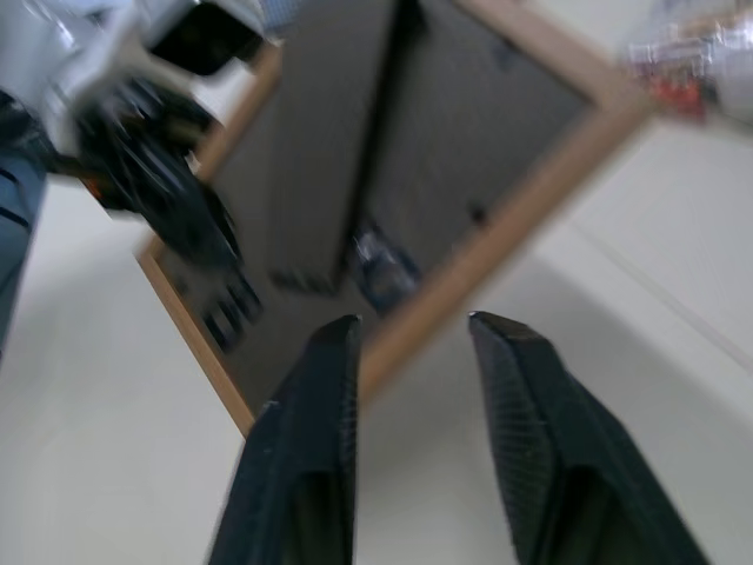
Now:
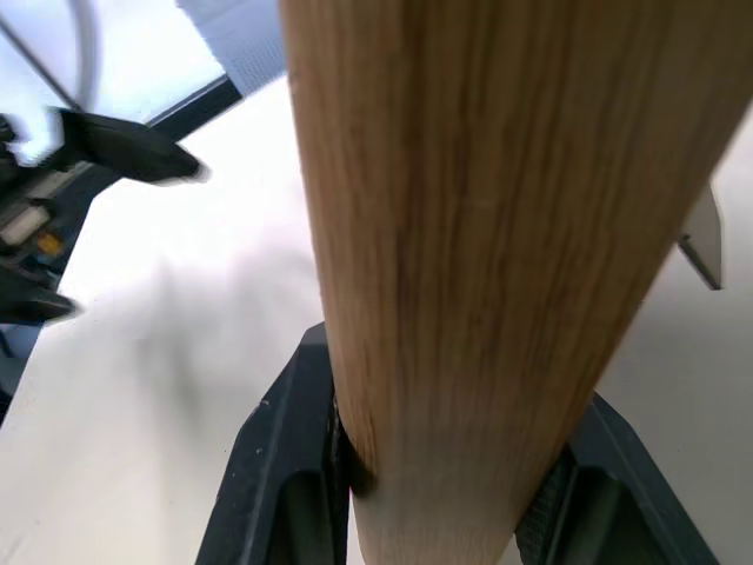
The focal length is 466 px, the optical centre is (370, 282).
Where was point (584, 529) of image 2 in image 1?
on the gripper
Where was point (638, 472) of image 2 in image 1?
on the gripper
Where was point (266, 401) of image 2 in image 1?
on the gripper
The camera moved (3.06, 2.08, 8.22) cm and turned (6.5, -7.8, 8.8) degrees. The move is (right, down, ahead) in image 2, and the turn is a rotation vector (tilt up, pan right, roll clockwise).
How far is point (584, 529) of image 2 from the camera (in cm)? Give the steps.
In image 1: it moves with the camera, so can't triangulate
Estimated depth: about 5.9 cm
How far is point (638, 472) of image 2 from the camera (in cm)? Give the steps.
In image 1: it moves with the camera, so can't triangulate
Estimated depth: about 5.8 cm
